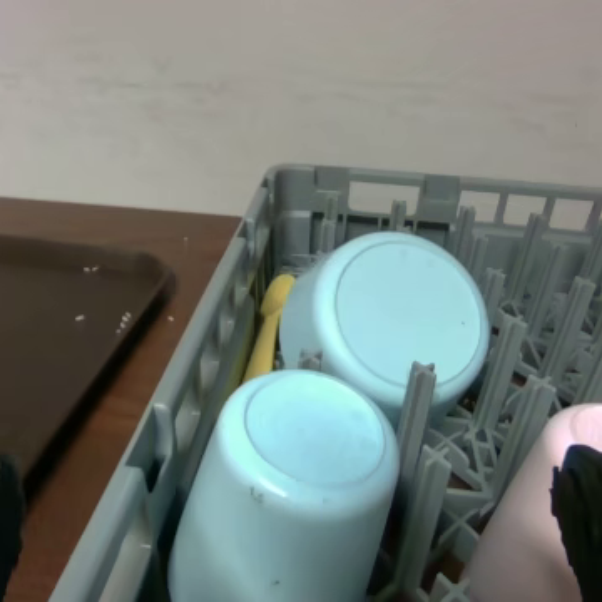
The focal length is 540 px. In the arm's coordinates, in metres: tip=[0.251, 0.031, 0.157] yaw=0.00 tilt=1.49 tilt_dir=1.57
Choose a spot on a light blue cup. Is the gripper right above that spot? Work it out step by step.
Light blue cup: pixel (385, 310)
Where the gripper would land: below the picture
Gap right in the picture ~ 0.056 m
Gap up in the picture ~ 0.179 m
Picture right, in the arm's axes = (cos(yaw), sin(yaw)) = (cos(0.00), sin(0.00)) = (1.000, 0.000)
Picture up, in the arm's axes = (-sin(yaw), cos(yaw)) = (0.000, 1.000)
Move = gap right * picture right + gap up * picture up = 0.056 * (1.000, 0.000) + 0.179 * (0.000, 1.000) = (0.056, 0.179) m
Target = tip + move = (0.251, 0.031) + (0.056, 0.179) = (0.307, 0.210) m
Length of the move = sqrt(0.056**2 + 0.179**2) = 0.188 m
Lined up (within 0.02 m)? 0.188 >= 0.02, so no
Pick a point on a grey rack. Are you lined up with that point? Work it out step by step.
Grey rack: pixel (571, 323)
Where the gripper would land: below the picture
Gap right in the picture ~ 0.196 m
Gap up in the picture ~ 0.241 m
Picture right, in the arm's axes = (cos(yaw), sin(yaw)) = (cos(0.00), sin(0.00)) = (1.000, 0.000)
Picture up, in the arm's axes = (-sin(yaw), cos(yaw)) = (0.000, 1.000)
Move = gap right * picture right + gap up * picture up = 0.196 * (1.000, 0.000) + 0.241 * (0.000, 1.000) = (0.196, 0.241) m
Target = tip + move = (0.251, 0.031) + (0.196, 0.241) = (0.447, 0.272) m
Length of the move = sqrt(0.196**2 + 0.241**2) = 0.311 m
Lined up (within 0.02 m)? 0.311 >= 0.02, so no
